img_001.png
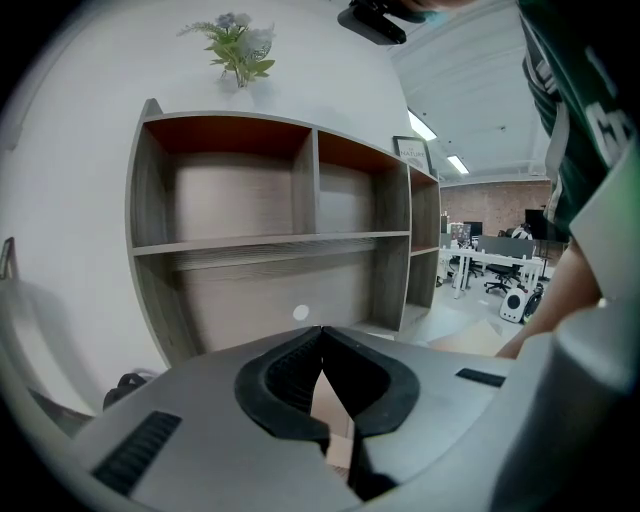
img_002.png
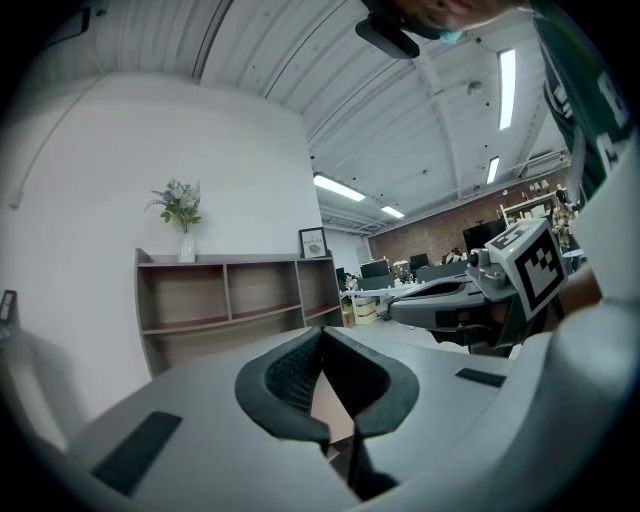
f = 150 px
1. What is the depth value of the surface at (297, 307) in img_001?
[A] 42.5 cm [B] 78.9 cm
A
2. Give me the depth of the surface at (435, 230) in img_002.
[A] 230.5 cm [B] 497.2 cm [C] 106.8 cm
B
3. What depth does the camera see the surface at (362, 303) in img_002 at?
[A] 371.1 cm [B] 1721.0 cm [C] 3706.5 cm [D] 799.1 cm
A
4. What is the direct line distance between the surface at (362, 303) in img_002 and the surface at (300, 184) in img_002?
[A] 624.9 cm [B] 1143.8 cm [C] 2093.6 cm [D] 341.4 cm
D
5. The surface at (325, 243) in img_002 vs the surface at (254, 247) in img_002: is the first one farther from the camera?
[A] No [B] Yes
B
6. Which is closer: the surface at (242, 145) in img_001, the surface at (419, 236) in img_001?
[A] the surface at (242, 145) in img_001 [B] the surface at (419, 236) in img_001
A
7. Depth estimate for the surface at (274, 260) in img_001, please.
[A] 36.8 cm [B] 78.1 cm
A
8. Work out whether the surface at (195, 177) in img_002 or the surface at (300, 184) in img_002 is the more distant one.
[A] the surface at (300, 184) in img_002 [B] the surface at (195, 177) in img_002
A
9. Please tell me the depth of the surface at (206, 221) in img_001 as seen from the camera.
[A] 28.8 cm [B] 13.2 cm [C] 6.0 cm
A
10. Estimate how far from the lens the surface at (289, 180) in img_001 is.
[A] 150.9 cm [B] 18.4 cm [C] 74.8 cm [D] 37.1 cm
D
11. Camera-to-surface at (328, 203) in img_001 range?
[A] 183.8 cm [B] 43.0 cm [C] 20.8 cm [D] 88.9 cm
B
